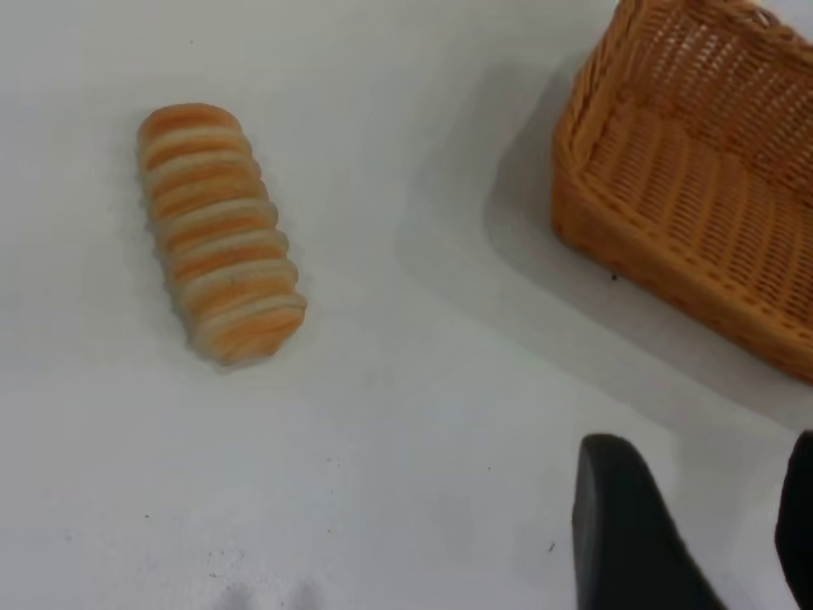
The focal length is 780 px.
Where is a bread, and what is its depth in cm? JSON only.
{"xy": [233, 278], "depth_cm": 38.8}
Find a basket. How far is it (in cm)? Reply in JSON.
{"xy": [684, 136], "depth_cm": 54.3}
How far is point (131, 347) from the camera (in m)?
0.401
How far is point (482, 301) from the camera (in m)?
0.471
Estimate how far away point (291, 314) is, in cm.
39.3
